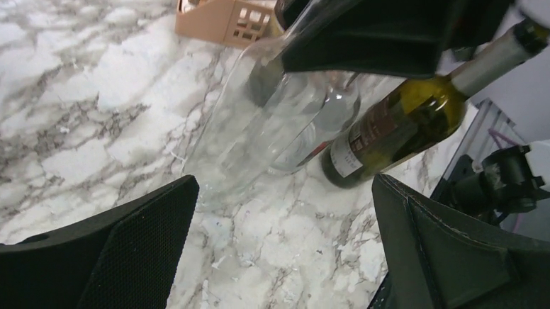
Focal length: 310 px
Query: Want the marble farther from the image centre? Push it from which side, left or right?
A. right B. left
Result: A
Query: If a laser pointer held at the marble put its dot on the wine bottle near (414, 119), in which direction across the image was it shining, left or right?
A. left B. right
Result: B
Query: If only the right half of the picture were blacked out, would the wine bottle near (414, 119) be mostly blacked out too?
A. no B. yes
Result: B
